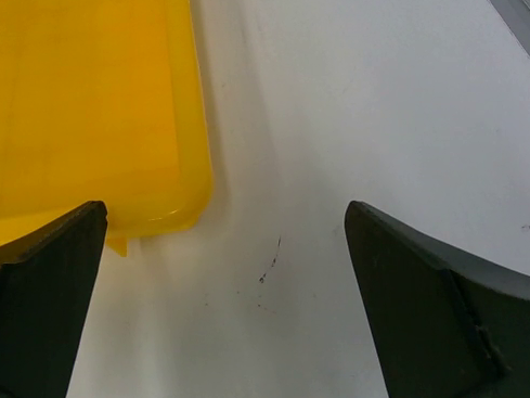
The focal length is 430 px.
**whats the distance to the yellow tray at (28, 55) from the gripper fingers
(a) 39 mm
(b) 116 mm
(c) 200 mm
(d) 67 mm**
(c)

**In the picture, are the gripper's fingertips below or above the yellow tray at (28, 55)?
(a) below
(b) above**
(a)

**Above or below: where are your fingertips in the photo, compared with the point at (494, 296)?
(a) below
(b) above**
(b)

